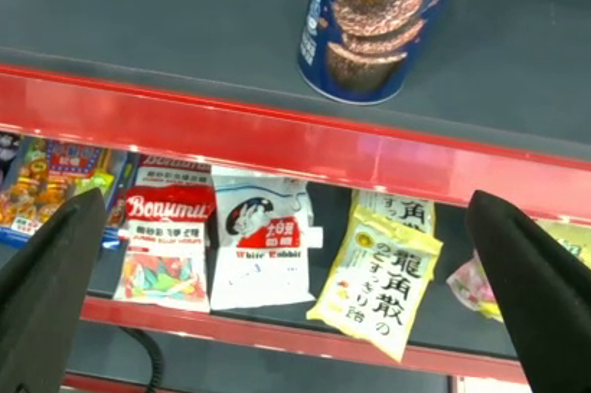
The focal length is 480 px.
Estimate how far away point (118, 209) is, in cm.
67.5
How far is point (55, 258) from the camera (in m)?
0.097
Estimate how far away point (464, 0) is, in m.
0.325
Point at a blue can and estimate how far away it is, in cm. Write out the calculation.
Pixel: (374, 28)
Edges: (308, 13), (422, 36)
Apparent size = √((422 − 308)² + (36 − 13)²) = 116 px
Real size ≈ 5.7 cm
Depth = focal length × real size / apparent size = 480 × 5.7 / 116 = 23.6 cm
